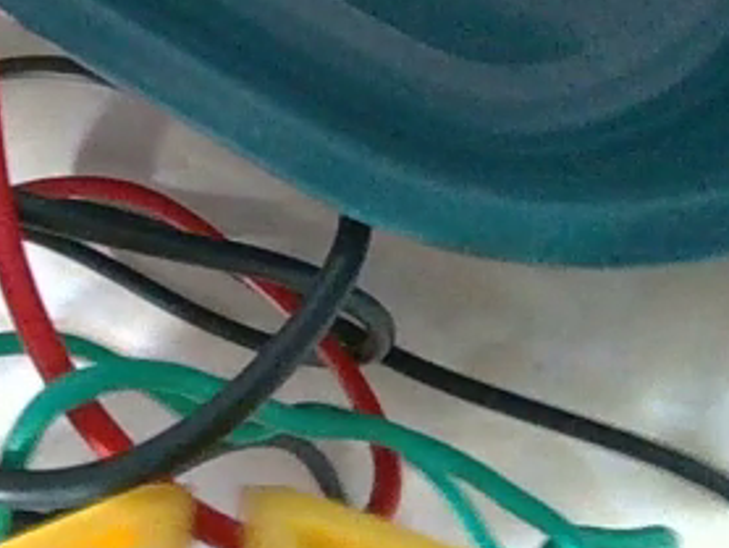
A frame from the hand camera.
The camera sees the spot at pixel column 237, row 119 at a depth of 8.9 centimeters.
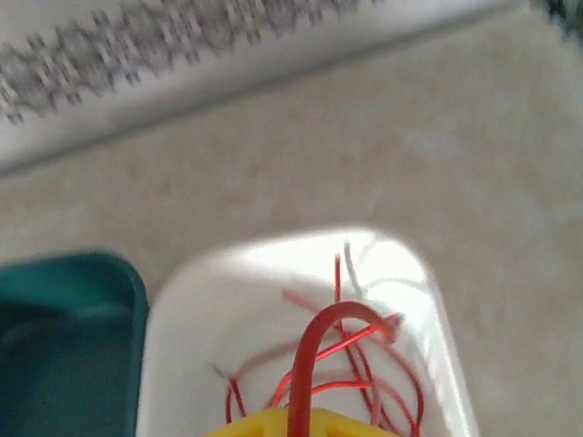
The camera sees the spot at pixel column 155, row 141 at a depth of 48.1 centimeters.
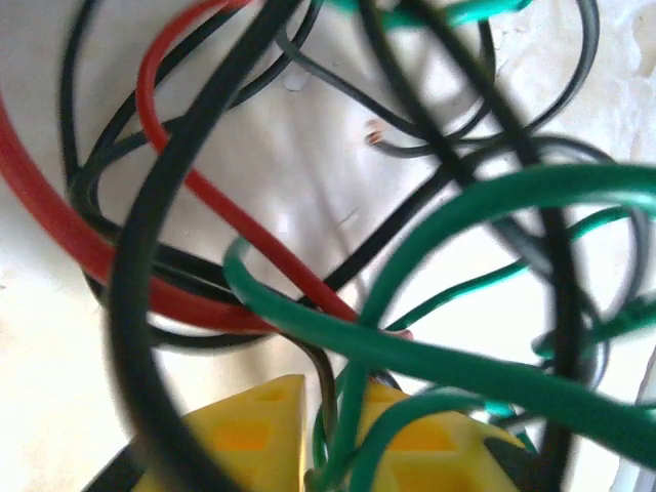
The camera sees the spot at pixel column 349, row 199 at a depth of 12.2 centimeters.
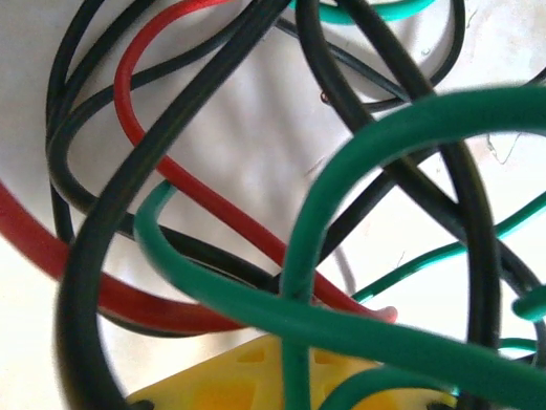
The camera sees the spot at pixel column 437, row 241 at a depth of 13.6 centimeters.
